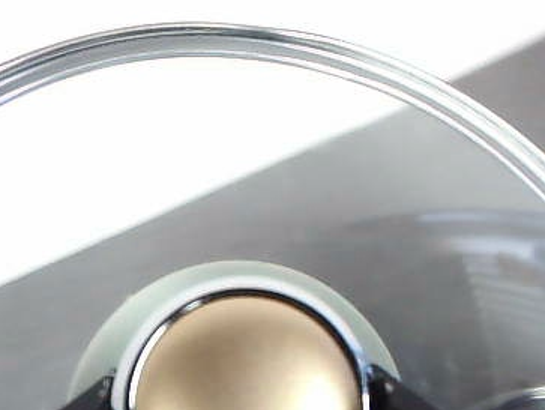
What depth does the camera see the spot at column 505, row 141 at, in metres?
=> The z-distance from the camera to the spot at column 505, row 141 is 0.195 m.
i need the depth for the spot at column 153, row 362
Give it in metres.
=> The range from the camera to the spot at column 153, row 362 is 0.107 m.
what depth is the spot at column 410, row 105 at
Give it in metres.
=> Judging by eye, the spot at column 410, row 105 is 0.202 m from the camera.
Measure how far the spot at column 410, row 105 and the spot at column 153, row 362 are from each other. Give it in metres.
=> Measured point to point, the spot at column 410, row 105 and the spot at column 153, row 362 are 0.124 m apart.
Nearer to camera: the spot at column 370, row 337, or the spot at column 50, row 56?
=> In the comparison between the spot at column 370, row 337 and the spot at column 50, row 56, the closer to the camera is the spot at column 370, row 337.
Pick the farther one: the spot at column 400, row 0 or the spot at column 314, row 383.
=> Of the spot at column 400, row 0 and the spot at column 314, row 383, the one farther from the camera is the spot at column 400, row 0.
